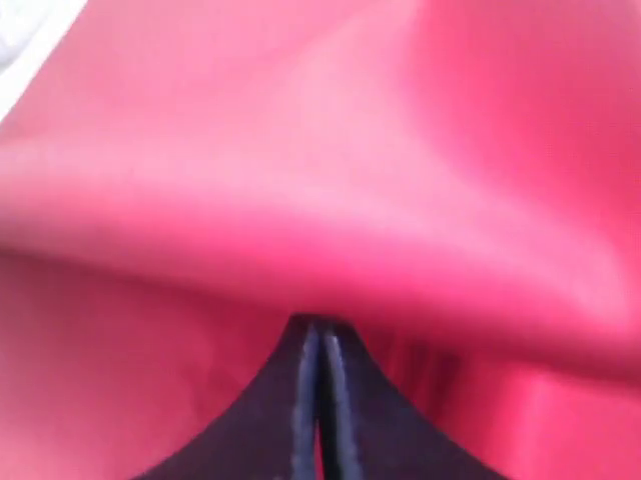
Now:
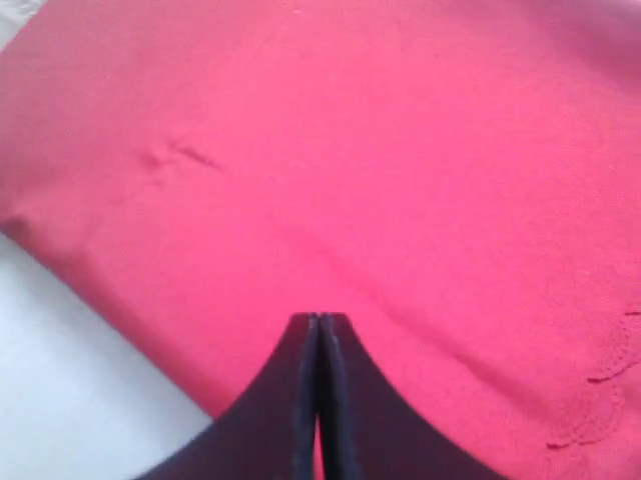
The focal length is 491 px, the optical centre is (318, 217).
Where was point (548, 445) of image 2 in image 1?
out of view
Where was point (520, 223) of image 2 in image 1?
out of view
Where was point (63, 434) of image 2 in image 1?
out of view
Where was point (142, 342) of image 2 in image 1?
out of view
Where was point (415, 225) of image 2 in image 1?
out of view
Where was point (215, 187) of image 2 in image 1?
hidden
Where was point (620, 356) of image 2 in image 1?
out of view
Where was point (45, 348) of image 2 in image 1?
out of view
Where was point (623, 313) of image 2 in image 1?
out of view
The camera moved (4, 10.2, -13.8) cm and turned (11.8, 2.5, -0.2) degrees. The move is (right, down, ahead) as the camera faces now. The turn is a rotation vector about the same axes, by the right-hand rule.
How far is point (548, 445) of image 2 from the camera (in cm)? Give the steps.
In image 1: out of view, so can't triangulate
Depth ≈ 22.3 cm
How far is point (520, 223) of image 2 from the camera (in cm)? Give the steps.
In image 1: out of view, so can't triangulate
Depth ≈ 26.2 cm
